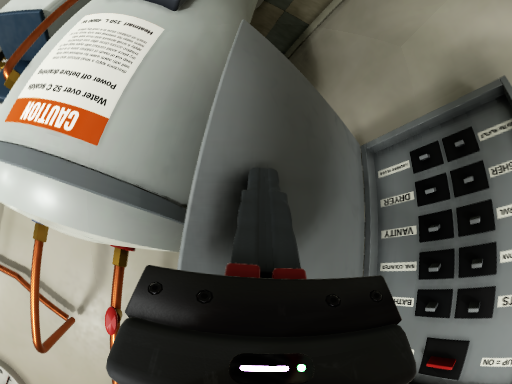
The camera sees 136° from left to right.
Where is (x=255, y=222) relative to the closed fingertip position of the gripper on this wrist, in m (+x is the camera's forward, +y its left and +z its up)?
(-0.066, 0.006, -0.026)

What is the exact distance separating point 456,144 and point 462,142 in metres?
0.012

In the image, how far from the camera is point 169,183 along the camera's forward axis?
264 mm

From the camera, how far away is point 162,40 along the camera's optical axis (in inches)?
9.73

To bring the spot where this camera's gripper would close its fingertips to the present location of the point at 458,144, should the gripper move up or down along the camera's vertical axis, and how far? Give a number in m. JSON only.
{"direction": "up", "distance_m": 0.067}

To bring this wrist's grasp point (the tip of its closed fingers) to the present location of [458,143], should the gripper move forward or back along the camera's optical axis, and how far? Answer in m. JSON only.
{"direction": "forward", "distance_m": 0.067}

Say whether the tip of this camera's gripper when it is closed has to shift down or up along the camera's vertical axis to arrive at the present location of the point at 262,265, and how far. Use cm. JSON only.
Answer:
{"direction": "down", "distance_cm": 4.0}

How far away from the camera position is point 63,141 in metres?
0.156

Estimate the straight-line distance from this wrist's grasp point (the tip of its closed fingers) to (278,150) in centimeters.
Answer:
5.2

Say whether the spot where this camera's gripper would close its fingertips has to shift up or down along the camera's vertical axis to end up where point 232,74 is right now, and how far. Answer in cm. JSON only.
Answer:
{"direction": "up", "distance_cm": 9.6}

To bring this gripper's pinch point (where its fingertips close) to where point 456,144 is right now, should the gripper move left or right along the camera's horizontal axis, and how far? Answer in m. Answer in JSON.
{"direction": "right", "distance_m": 0.325}

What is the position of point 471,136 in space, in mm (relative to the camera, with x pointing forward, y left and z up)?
(222, -363, 93)

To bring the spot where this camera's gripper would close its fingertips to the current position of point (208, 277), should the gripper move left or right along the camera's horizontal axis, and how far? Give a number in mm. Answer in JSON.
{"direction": "left", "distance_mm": 20}

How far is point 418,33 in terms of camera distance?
367 millimetres

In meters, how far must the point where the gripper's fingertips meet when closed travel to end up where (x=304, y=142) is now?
0.107

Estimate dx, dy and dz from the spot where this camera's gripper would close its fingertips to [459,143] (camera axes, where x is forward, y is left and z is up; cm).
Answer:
(6.6, -32.8, 6.8)

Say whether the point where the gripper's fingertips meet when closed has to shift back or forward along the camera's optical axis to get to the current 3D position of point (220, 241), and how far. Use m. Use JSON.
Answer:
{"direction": "back", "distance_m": 0.023}

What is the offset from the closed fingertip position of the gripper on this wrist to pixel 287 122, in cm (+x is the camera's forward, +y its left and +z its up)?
(6.0, -2.9, 6.6)
